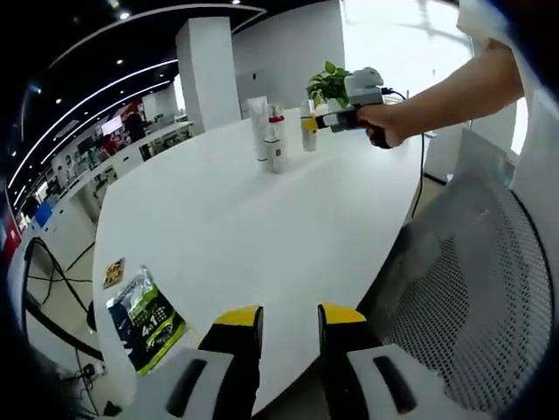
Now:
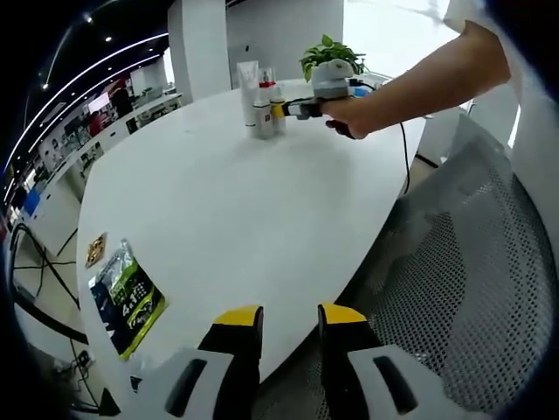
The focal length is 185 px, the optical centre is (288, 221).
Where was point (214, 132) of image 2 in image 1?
[228, 164]
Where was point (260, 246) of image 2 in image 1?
[276, 276]
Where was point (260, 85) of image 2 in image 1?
[270, 120]
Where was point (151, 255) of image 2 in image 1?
[171, 282]
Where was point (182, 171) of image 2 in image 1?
[198, 203]
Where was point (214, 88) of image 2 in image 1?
[225, 118]
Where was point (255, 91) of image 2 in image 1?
[265, 126]
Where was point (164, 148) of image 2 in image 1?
[180, 178]
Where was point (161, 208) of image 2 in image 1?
[179, 238]
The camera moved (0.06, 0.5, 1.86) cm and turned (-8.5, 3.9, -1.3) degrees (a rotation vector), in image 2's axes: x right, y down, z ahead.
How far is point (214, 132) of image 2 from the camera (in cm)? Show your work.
Same point in image 1: (228, 164)
Lens distortion: too large to triangulate
Estimated depth ≈ 44.3 cm
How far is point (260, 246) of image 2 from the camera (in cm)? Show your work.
Same point in image 1: (276, 276)
Lens distortion: small
With the camera's turn undone = (276, 276) rotated by (8.5, -3.9, 1.3) degrees = (263, 247)
Parallax in x = 263 - 260 = 3 px, too small to triangulate
Estimated depth ≈ 21.1 cm
